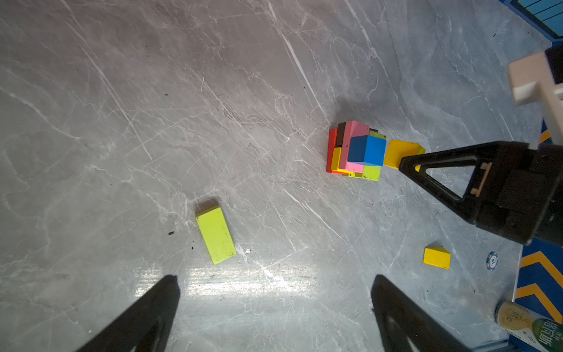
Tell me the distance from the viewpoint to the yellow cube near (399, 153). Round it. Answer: ~0.24m.
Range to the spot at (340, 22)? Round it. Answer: ~0.30m.
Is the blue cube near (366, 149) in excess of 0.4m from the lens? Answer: No.
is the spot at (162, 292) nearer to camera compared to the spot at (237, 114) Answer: Yes.
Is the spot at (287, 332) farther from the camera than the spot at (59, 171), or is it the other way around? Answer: The spot at (287, 332).
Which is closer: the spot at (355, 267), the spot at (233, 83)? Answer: The spot at (233, 83).
